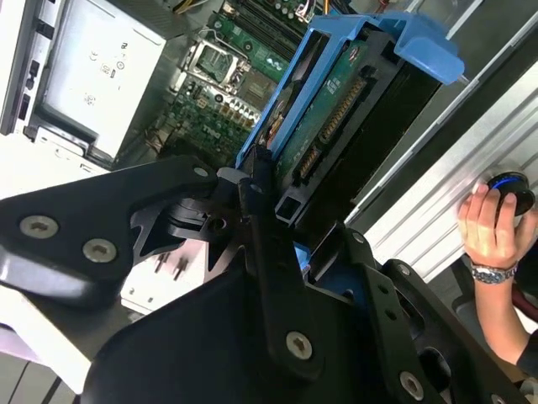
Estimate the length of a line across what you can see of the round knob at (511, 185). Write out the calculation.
True size ≈ 6.1 cm
Edges: (500, 173), (530, 207)
Size in the image = √((530 - 500)² + (207 - 173)²) = 45 px
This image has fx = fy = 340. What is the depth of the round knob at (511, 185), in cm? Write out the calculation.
Depth = focal length · true size / size in the image = 340 · 6.1 / 45 = 46.1 cm
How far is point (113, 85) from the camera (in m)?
0.298
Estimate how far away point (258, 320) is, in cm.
6.8
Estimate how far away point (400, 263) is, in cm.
12.3
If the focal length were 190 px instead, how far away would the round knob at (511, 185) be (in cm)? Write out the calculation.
Depth = focal length · true size / size in the image = 190 · 6.1 / 45 = 25.8 cm
